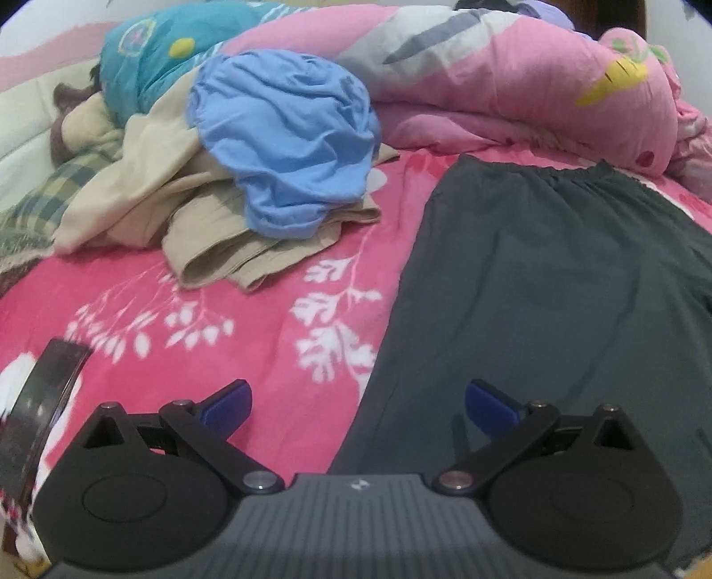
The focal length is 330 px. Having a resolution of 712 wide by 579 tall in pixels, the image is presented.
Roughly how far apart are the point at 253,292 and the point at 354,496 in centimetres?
22.3

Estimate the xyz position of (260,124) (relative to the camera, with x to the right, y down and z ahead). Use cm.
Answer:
(-9.1, -16.8, 26.8)

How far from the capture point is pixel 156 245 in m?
0.331

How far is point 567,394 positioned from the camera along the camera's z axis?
156 millimetres

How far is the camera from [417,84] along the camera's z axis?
1.365 ft

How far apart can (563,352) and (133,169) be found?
458 mm

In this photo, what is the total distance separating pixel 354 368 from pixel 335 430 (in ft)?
0.135

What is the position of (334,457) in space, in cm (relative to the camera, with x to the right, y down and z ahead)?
(-1.2, 7.3, 14.8)

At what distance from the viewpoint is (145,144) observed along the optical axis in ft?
1.060

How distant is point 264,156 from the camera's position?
269mm

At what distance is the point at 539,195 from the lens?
32.3 cm

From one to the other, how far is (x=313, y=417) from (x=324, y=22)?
1.715 ft

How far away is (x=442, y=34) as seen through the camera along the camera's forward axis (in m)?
0.365

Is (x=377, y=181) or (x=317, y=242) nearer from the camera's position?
(x=317, y=242)

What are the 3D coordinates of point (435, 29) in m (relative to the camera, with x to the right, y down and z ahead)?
(0.115, -0.416, 0.363)

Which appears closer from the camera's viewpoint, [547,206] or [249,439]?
[249,439]

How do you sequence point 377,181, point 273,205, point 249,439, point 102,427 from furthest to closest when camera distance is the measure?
point 377,181 > point 273,205 > point 249,439 > point 102,427

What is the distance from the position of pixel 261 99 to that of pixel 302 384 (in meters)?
0.275

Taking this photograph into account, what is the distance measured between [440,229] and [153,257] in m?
0.300

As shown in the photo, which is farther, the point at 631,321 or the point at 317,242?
the point at 317,242

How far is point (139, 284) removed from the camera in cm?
27.9

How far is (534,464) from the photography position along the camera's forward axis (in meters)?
0.061

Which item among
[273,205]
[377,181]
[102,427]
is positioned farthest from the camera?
[377,181]
